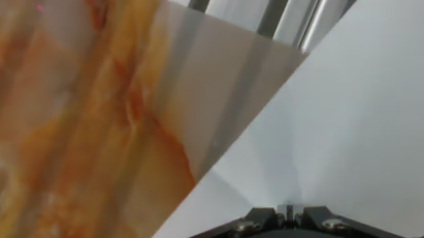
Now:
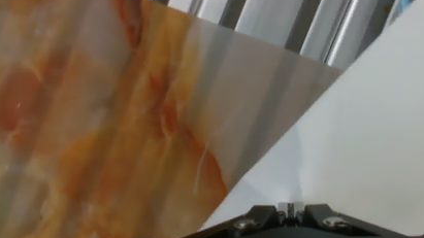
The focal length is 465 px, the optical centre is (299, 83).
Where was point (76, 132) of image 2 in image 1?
[37, 118]
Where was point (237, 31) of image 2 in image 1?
[208, 14]
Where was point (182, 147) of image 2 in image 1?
[148, 135]
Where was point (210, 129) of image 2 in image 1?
[178, 116]
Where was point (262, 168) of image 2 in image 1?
[232, 157]
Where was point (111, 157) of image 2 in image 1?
[74, 144]
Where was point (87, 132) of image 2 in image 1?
[48, 118]
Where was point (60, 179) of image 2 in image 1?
[19, 168]
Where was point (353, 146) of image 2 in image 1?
[327, 135]
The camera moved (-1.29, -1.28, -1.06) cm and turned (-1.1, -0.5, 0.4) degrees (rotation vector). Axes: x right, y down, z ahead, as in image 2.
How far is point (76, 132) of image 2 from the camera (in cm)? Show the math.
Same point in image 1: (37, 118)
Lens distortion: small
Corrected for the turn = (37, 118) rotated by (1.1, 0.5, -0.4) degrees = (43, 111)
Disparity in x = 43 - 76 = -33 px
Pixels from centre = 43 - 299 = -256 px
Depth = (focal length × move right - pixels from centre × move ahead) / disparity = (465 × (-1.29) - (-256) × (-1.06)) / (-33) = (-599.85 - 271.36) / (-33) = -871.21 / (-33) = 26.4 cm
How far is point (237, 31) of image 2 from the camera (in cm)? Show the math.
Same point in image 1: (208, 14)
Lens distortion: small
Corrected for the turn = (208, 14) rotated by (1.1, 0.5, -0.4) degrees = (211, 6)
Disparity in x = 211 - 237 = -26 px
Pixels from centre = 211 - 299 = -88 px
Depth = (focal length × move right - pixels from centre × move ahead) / disparity = (465 × (-1.29) - (-88) × (-1.06)) / (-26) = (-599.85 - 93.28) / (-26) = -693.13 / (-26) = 26.7 cm
